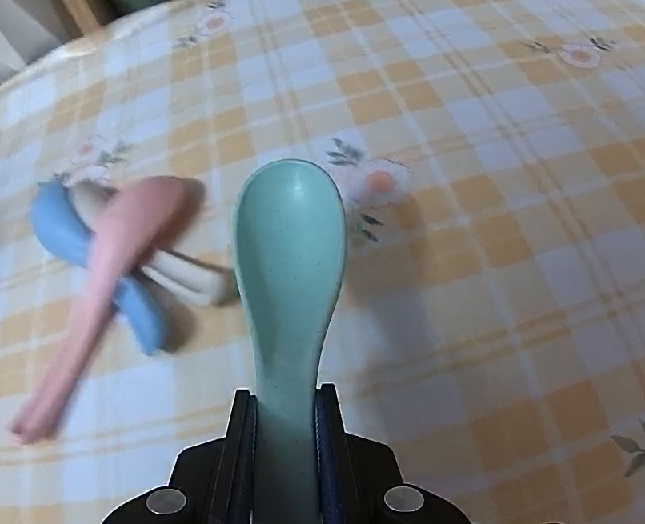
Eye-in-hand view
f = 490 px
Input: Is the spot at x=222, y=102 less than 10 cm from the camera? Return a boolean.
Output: false
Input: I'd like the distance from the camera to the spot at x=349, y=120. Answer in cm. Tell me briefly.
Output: The distance between the lens and the spot at x=349, y=120 is 25.5 cm.
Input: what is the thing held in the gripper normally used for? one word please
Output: eating
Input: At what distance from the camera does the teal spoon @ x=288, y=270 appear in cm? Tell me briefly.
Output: The depth of the teal spoon @ x=288, y=270 is 15.0 cm.
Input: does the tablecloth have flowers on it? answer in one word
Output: yes
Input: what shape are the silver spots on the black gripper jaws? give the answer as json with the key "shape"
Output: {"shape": "round"}
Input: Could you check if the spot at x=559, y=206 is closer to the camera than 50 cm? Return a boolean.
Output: true
